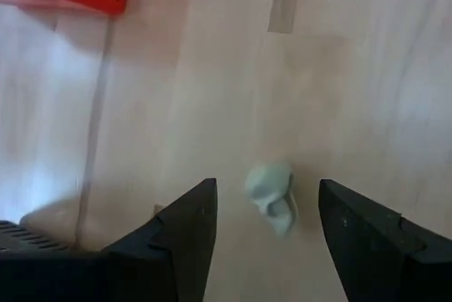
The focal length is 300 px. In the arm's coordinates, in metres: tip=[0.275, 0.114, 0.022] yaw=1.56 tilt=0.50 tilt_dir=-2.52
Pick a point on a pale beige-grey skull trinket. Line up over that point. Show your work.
Pale beige-grey skull trinket: pixel (271, 199)
Spot straight below the gripper: (281, 185)
Error right in the picture: about -0.005 m
Error up in the picture: about -0.006 m
Picture right, in the arm's axes = (cos(yaw), sin(yaw)) = (cos(1.56), sin(1.56)) = (0.011, 1.000)
Picture up, in the arm's axes = (-sin(yaw), cos(yaw)) = (-1.000, 0.011)
Move = error right * picture right + error up * picture up = -0.005 * (0.011, 1.000) + (-0.006) * (-1.000, 0.011) = (0.006, -0.005) m
New position = tip + move = (0.275, 0.114) + (0.006, -0.005) = (0.281, 0.109) m
Distance to move = sqrt(0.006^2 + (-0.005)^2) = 0.008 m
Already lined up (within 0.02 m)? 0.008 < 0.02, so yes
